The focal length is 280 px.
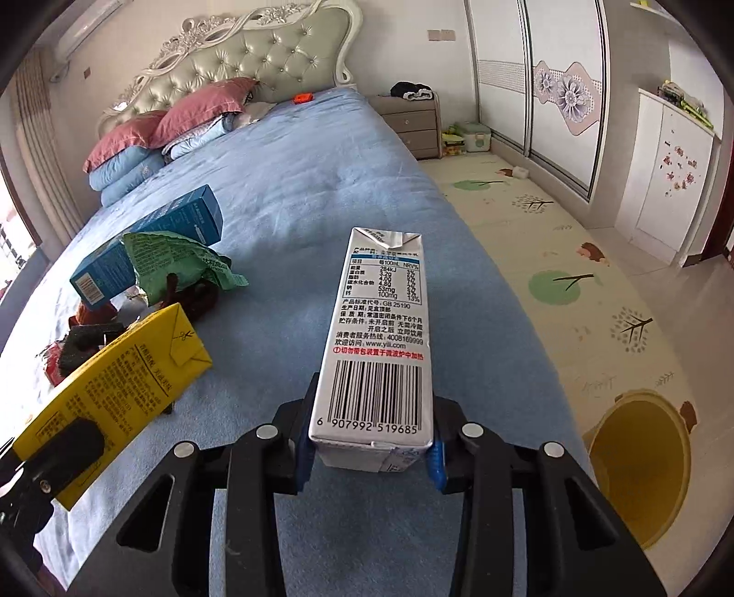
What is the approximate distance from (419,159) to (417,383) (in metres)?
1.801

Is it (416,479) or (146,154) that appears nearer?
(416,479)

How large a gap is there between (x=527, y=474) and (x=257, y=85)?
1.983 metres

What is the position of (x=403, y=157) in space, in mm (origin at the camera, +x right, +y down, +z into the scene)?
(57, -228, 379)

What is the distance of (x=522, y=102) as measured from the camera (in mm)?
1070

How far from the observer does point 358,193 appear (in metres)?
0.301

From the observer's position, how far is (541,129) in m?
1.048

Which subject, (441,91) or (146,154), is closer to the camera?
(146,154)

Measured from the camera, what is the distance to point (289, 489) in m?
0.065

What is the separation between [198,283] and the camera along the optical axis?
0.192 meters

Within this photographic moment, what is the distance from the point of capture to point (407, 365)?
9.1cm

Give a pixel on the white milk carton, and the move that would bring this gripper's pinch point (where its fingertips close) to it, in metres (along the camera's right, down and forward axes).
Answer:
(378, 348), offset (0.003, -0.023, -0.035)

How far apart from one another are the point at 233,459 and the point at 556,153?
1.610 meters

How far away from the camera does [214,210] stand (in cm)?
21.1

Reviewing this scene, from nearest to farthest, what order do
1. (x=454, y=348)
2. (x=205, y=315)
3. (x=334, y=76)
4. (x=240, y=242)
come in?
(x=454, y=348) < (x=205, y=315) < (x=240, y=242) < (x=334, y=76)

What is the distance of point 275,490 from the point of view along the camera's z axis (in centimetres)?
6.5

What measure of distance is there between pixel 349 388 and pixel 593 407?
30.41 inches

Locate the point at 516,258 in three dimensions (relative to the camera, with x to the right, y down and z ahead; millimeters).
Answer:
(542, -180, 896)
